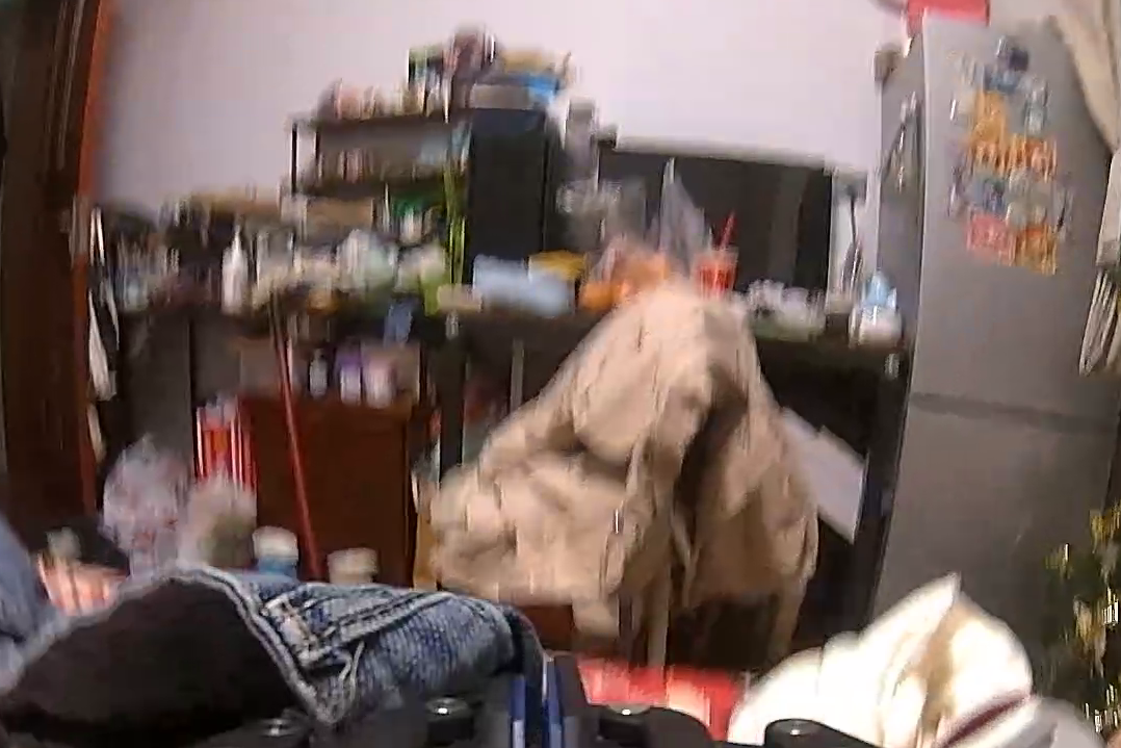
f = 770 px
If each half of the frame held a separate inventory, which half's inventory, left or right, would contain the grey fridge at (x=1006, y=450)? Right
Is a leftward sweep from the image centre the one that risks meeting the grey fridge at (x=1006, y=450)? No
